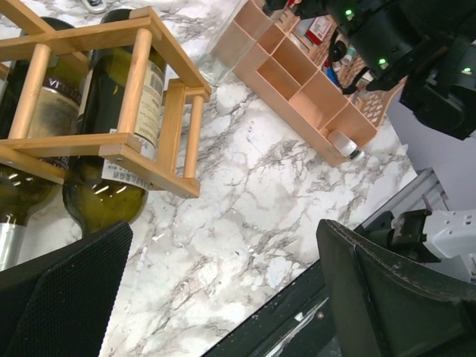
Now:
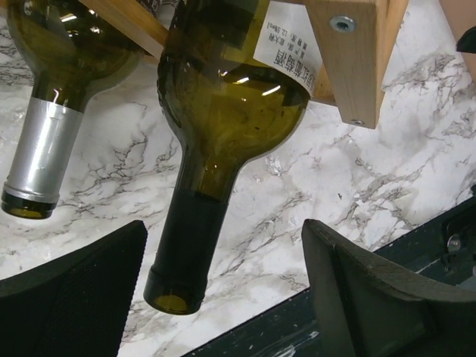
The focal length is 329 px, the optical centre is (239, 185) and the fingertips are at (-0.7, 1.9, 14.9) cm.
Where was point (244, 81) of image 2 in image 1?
[104, 188]
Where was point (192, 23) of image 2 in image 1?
[76, 165]
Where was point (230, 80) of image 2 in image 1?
[97, 189]
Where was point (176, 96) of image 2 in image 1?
[73, 204]
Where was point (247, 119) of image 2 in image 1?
[114, 207]
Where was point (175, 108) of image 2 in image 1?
[74, 211]
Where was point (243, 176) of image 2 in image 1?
[155, 252]
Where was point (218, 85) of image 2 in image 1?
[91, 194]
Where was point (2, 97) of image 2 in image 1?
out of view
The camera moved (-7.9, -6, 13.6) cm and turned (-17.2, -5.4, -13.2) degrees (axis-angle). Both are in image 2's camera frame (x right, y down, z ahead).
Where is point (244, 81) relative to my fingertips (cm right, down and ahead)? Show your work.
Same point in image 1: (104, 188)
Lens distortion: small
Without the rotation = (104, 188) rotated by (17.2, 5.4, 13.2) degrees = (147, 60)
Disparity in x = 147 - 244 = -97 px
Pixels from centre = 147 - 239 = -92 px
Depth = (focal length * move right - pixels from centre * move ahead) / disparity = (329 * (-7.9) - (-92) * 13.6) / (-97) = (-2599.1 - (-1251.2)) / (-97) = -1347.9 / (-97) = 13.9 cm
Right of the camera = (x - centre x) * depth / focal length = (244 - 239) * 13.9 / 329 = 0.2 cm
Down from the camera = (y - centre y) * depth / focal length = (81 - 185) * 13.9 / 329 = -4.4 cm
Offset = (right, down, depth) - fingertips = (0.2, -4.4, 13.9) - (-0.7, 1.9, 14.9) = (0.9, -6.3, -1.0) cm
Would closing now pinch that exact spot? no
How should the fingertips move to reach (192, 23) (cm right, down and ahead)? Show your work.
Same point in image 1: (76, 165)
Lens distortion: small
Without the rotation = (76, 165) rotated by (17.2, 5.4, 13.2) degrees = (122, 29)
Disparity in x = 122 - 192 = -70 px
Pixels from centre = 122 - 239 = -117 px
Depth = (focal length * move right - pixels from centre * move ahead) / disparity = (329 * (-7.9) - (-117) * 13.6) / (-70) = (-2599.1 - (-1591.2)) / (-70) = -1007.9 / (-70) = 14.4 cm
Right of the camera = (x - centre x) * depth / focal length = (192 - 239) * 14.4 / 329 = -2.1 cm
Down from the camera = (y - centre y) * depth / focal length = (23 - 185) * 14.4 / 329 = -7.1 cm
Offset = (right, down, depth) - fingertips = (-2.1, -7.1, 14.4) - (-0.7, 1.9, 14.9) = (-1.4, -9.0, -0.5) cm
Would closing now pinch that exact spot? no
